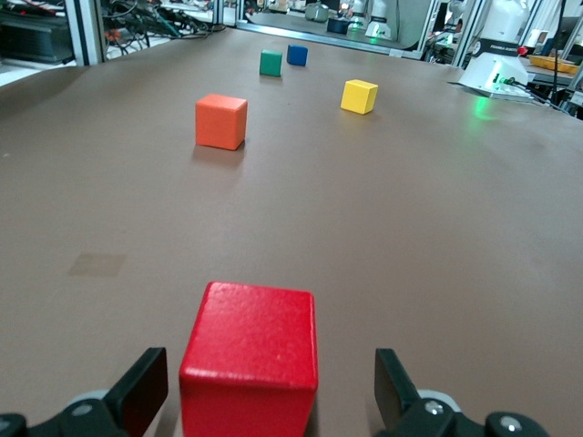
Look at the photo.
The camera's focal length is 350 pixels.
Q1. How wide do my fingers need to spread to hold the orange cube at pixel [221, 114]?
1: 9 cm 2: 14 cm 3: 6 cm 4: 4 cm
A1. 3

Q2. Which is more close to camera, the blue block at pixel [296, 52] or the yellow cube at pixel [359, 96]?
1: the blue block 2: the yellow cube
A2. 2

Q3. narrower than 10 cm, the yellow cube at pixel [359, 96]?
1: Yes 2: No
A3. 1

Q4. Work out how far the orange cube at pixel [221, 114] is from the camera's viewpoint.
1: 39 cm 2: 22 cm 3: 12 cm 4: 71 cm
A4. 1

